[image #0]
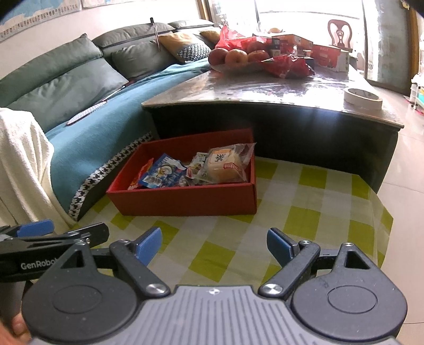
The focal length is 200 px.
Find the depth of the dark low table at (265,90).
About 40.4 centimetres.

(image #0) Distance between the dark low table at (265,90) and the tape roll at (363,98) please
About 22.2 centimetres.

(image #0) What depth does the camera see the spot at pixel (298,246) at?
About 9.1 centimetres.

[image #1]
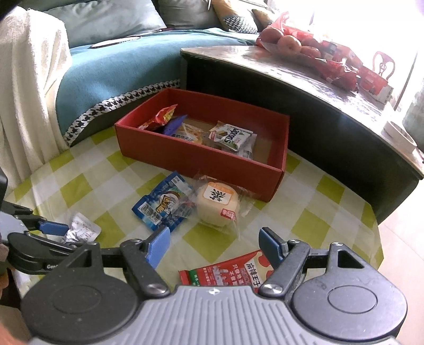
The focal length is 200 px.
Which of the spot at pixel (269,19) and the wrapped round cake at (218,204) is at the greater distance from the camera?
The spot at pixel (269,19).

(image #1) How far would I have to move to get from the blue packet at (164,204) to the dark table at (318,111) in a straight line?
About 31.2 centimetres.

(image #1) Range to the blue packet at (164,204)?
About 26.9 centimetres.

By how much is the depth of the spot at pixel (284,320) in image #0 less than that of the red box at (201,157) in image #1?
23.9 centimetres.

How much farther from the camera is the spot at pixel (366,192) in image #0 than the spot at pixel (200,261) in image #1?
5.6 centimetres.

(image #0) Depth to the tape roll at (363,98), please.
About 27.1 centimetres.

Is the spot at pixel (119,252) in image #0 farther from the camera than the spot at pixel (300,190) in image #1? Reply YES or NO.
NO.

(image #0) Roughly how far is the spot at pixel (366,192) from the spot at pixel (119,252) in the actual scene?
About 40.2 centimetres.

